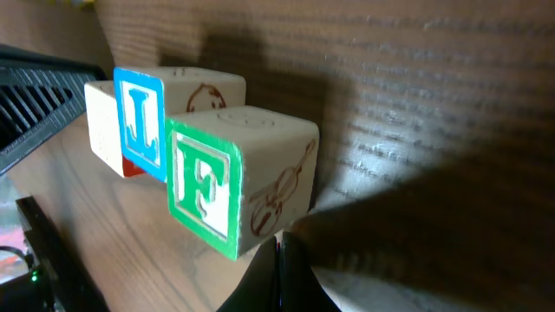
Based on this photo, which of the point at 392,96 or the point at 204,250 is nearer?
the point at 392,96

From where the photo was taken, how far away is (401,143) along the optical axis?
66 mm

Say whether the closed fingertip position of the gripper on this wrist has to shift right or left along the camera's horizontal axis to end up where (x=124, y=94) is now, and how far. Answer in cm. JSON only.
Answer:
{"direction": "left", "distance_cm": 4.6}

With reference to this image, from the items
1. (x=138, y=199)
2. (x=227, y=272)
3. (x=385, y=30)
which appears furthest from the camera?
(x=138, y=199)

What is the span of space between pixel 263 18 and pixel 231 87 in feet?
0.073

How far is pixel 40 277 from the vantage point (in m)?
0.319

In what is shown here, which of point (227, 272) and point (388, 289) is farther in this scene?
point (227, 272)

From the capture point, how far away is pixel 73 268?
1.097 ft

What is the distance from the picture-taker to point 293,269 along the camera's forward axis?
0.068m

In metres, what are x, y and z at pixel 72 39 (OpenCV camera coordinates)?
(-0.138, -0.079, 0.190)

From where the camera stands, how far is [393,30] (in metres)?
0.062

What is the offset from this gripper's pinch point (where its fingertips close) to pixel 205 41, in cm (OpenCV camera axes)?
(-2.5, -7.6, 0.7)

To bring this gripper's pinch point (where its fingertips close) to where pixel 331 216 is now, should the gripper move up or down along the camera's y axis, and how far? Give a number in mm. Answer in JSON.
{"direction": "up", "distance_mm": 17}

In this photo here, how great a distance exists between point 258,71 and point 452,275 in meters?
0.075

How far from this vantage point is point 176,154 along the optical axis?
72 mm

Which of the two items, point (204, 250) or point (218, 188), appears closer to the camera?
point (218, 188)

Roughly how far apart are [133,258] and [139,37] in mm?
154

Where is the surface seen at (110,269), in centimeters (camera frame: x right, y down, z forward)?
(-14.7, 10.2, 24.9)

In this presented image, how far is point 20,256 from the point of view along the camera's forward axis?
1.249 feet

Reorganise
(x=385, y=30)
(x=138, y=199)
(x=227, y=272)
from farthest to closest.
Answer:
1. (x=138, y=199)
2. (x=227, y=272)
3. (x=385, y=30)

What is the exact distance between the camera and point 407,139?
0.212 feet

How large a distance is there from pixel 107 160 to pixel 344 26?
0.096 meters

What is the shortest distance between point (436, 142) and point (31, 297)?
42.1 centimetres

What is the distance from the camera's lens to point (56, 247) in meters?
0.362

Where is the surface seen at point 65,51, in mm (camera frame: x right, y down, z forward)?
(-153, -76, 204)

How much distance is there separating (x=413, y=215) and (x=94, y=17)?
0.188m

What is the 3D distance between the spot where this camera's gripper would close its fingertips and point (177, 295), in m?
0.106
